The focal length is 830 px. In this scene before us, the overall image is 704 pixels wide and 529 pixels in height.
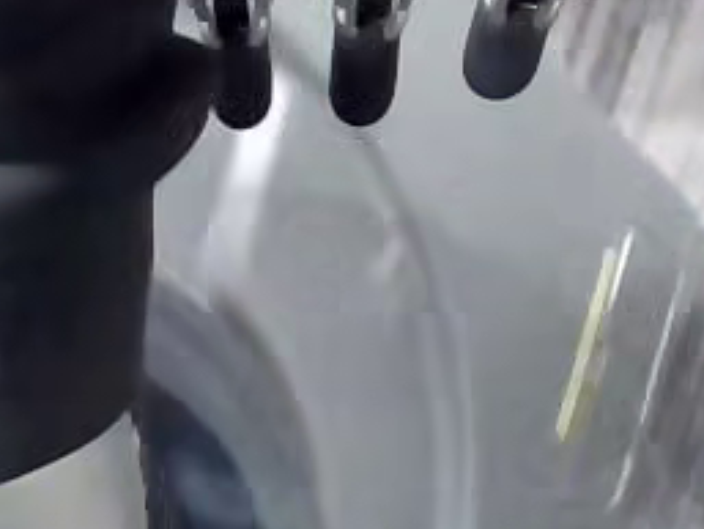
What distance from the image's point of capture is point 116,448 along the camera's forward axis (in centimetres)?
6.1

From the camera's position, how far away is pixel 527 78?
0.551ft

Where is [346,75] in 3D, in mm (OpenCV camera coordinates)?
(-1, -35, 157)

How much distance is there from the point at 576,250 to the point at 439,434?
0.417 feet

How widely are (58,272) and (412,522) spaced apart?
0.298 meters

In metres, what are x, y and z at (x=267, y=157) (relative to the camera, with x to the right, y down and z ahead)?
(-0.025, -0.031, 0.238)

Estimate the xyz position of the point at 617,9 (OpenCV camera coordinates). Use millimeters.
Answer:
(176, -170, 581)

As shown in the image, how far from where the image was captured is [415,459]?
1.057ft

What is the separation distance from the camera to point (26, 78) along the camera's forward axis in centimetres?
4.6

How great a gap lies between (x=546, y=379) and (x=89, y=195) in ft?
1.218

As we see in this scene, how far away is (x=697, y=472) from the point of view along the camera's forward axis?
492 millimetres

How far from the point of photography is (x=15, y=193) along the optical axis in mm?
48

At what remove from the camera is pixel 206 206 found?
0.223 meters

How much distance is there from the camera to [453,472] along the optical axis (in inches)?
13.62

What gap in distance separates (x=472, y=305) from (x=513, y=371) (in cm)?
5.2

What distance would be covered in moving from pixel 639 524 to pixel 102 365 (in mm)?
504

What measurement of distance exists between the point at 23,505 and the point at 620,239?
42.3 cm

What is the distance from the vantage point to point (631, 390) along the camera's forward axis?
1.624ft
